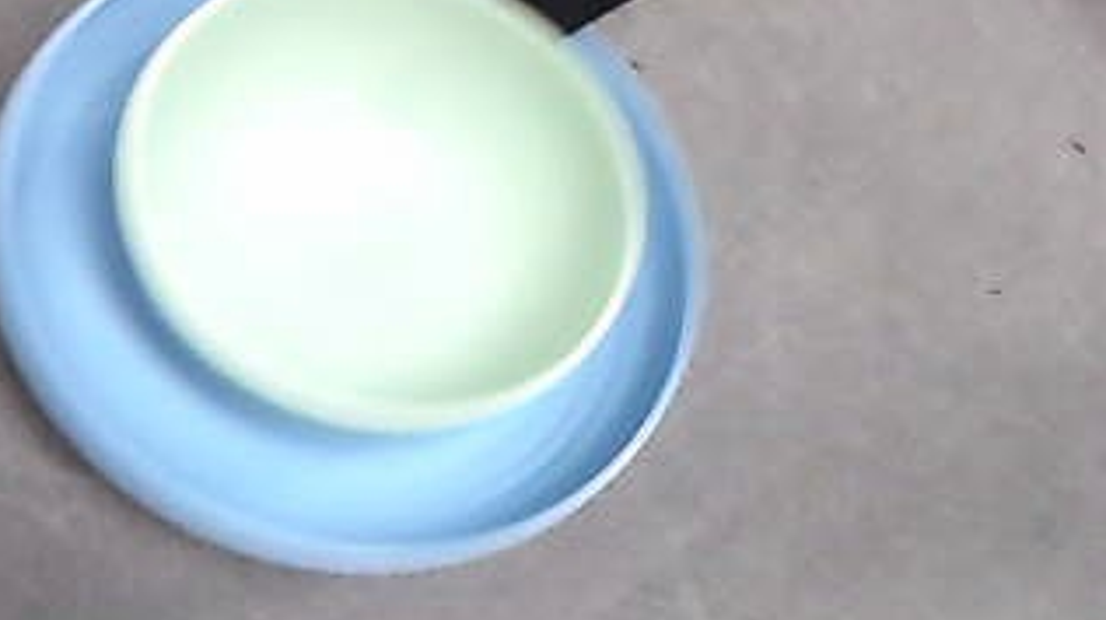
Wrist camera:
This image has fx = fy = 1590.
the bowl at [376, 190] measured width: 14.8 centimetres
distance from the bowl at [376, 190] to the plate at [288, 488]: 10.5 centimetres
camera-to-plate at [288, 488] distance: 44.0 centimetres
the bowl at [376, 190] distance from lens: 48.8 centimetres
